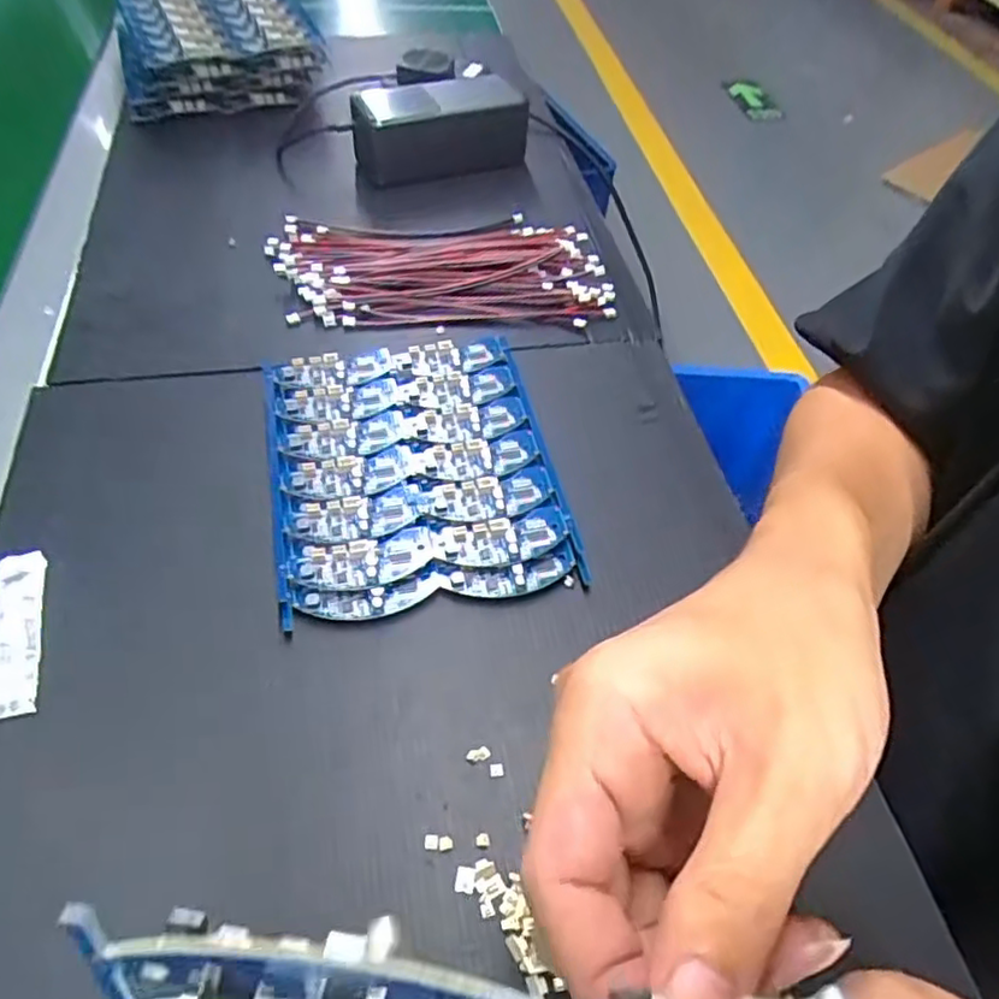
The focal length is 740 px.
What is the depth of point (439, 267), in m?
0.47
